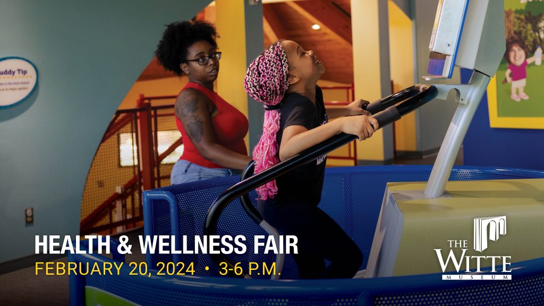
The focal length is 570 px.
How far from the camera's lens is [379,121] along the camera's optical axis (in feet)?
5.94

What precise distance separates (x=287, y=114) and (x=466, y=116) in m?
0.62

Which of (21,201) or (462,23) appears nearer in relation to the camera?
(462,23)

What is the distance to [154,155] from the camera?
5715 mm

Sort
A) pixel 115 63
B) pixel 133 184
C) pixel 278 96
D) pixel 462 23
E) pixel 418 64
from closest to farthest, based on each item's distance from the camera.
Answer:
pixel 462 23, pixel 278 96, pixel 115 63, pixel 133 184, pixel 418 64

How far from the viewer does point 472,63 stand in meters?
1.81

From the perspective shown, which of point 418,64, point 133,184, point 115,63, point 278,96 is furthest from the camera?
point 418,64

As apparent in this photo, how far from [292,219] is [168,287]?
909 mm

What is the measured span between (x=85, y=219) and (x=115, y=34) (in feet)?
6.11

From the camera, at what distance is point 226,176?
2809mm

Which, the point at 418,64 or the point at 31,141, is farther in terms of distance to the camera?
the point at 418,64

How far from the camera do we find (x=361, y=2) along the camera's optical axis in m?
8.68

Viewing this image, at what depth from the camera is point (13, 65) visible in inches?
162

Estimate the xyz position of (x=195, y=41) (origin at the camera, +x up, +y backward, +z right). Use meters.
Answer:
(0.59, -3.05, -0.41)

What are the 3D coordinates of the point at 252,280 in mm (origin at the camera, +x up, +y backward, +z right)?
(-267, -1207, -42)

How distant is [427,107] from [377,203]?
7185mm

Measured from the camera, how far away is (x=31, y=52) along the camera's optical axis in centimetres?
421

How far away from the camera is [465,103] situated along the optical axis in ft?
6.29

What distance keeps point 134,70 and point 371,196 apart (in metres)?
2.73

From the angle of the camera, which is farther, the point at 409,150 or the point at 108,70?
the point at 409,150

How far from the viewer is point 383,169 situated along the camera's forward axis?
9.26 feet

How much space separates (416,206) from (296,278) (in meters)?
0.98

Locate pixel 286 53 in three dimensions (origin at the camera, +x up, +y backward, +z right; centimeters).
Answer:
(37, -214, 5)
